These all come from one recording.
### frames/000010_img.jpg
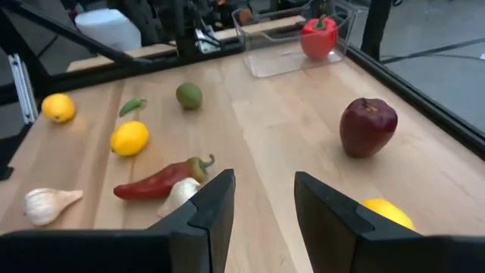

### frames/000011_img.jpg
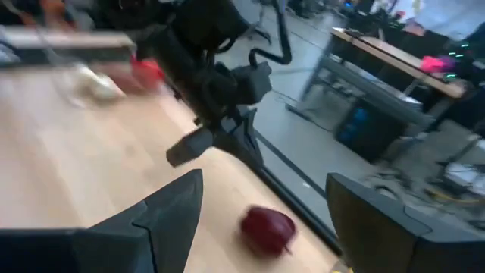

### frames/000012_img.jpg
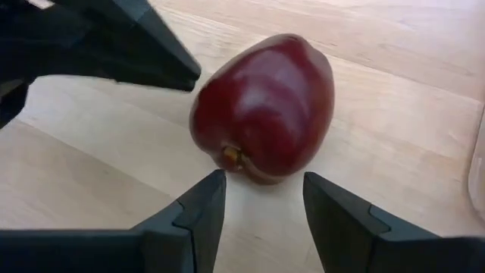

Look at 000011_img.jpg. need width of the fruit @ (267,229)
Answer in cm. 7.6cm
